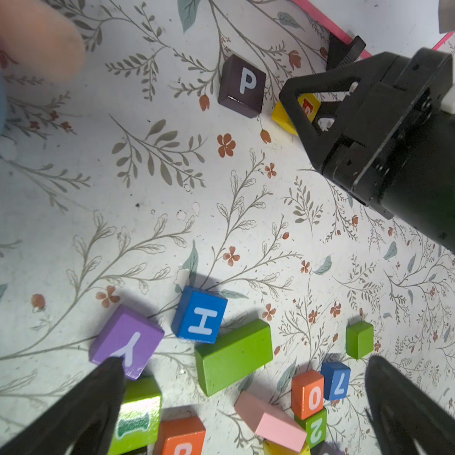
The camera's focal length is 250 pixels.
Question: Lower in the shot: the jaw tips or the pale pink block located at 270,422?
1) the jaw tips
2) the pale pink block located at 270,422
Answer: 2

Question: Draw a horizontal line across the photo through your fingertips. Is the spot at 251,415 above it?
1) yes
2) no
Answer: 2

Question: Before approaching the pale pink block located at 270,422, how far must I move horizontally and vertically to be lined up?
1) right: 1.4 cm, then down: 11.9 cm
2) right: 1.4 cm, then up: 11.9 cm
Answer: 1

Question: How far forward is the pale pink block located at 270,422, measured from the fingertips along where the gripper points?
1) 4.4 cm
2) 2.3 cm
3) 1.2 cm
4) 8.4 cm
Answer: 1

